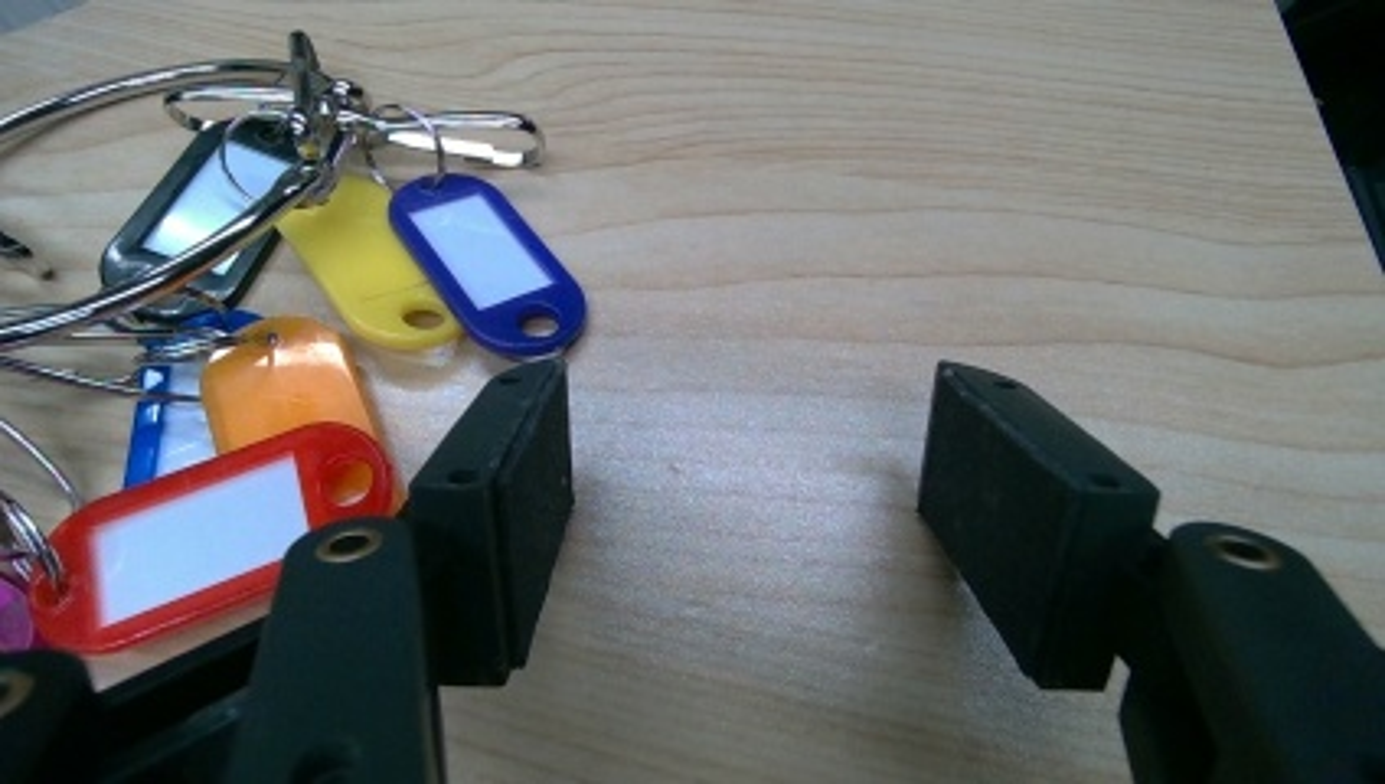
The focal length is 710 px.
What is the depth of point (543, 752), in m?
0.09
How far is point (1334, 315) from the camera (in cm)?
12.7
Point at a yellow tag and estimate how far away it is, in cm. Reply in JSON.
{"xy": [344, 240], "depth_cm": 12.4}
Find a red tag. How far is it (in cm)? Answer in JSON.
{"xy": [171, 547], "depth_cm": 9.5}
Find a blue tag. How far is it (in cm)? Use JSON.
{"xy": [501, 282], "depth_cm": 12.1}
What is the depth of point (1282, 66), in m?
0.16
